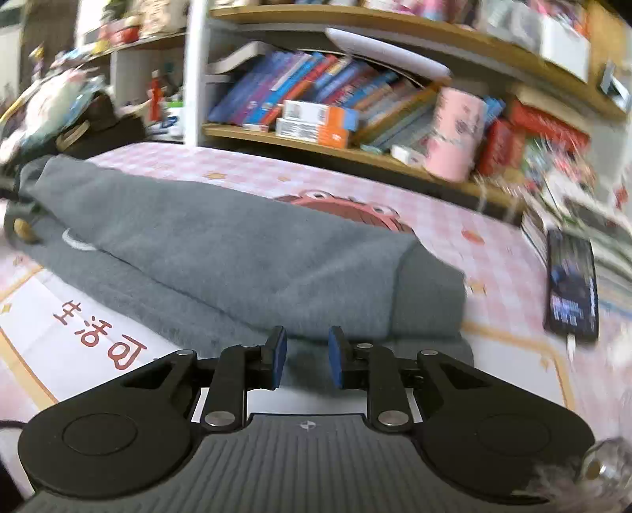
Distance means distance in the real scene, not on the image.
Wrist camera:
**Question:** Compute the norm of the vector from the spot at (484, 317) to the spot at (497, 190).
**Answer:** About 38 cm.

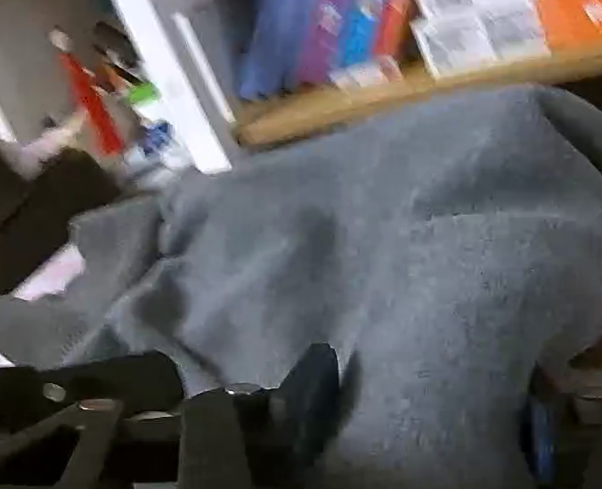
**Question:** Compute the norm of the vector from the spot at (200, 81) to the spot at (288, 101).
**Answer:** About 8 cm.

